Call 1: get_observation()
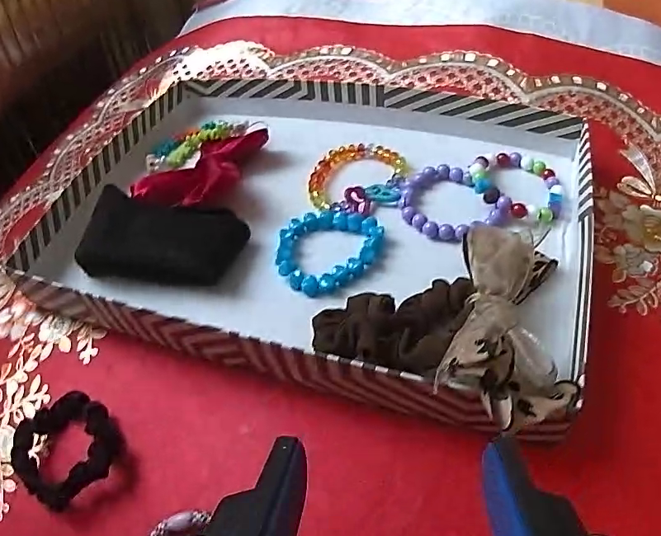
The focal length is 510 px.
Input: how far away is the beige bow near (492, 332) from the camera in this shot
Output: It's 17.6cm away.
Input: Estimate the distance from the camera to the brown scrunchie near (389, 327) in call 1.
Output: Roughly 22.1cm.
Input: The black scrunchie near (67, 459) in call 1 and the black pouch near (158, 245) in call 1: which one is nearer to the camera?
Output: The closer one is the black scrunchie.
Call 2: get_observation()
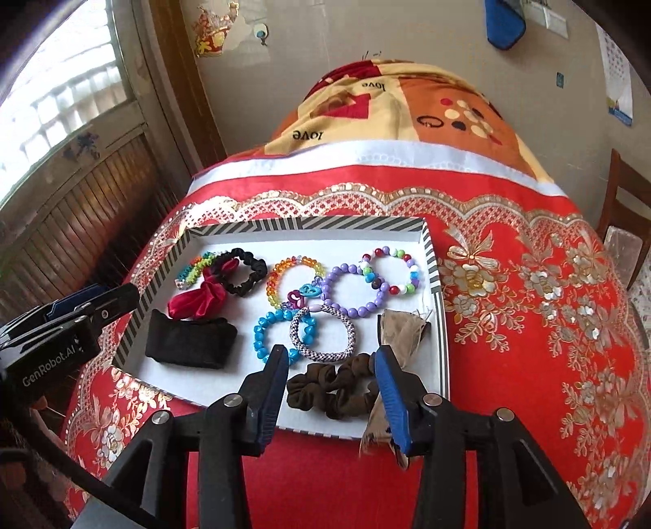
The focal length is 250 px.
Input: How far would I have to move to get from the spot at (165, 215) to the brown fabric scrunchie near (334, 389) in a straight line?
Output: roughly 63.1cm
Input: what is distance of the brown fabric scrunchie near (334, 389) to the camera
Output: I'd say 17.5cm.
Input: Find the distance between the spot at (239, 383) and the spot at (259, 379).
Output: Somewhere around 13.7cm.
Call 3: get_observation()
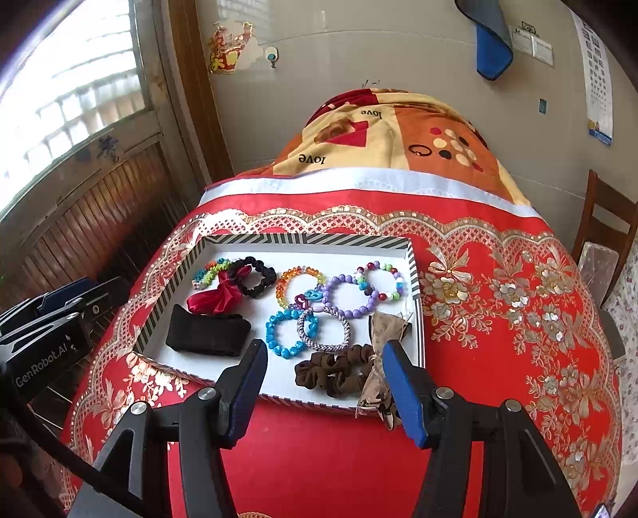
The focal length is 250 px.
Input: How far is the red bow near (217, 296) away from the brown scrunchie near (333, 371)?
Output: I'd say 17.2cm.
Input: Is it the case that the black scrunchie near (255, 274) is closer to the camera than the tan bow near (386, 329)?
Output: no
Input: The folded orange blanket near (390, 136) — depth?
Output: 43.2cm from the camera.
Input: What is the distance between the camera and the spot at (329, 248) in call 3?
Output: Looks like 35.0cm.
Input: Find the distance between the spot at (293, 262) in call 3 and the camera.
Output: Roughly 35.2cm.
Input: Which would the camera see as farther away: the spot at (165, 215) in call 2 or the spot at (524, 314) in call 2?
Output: The spot at (165, 215) in call 2, by depth.
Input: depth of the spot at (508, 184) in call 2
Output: I'd say 27.6cm.
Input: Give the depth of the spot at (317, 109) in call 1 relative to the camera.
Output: Around 38.3cm.
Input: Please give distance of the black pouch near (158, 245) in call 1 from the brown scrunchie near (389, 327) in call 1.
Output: ~14.1cm
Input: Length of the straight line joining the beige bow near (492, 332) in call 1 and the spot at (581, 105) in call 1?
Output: approx 25.6cm
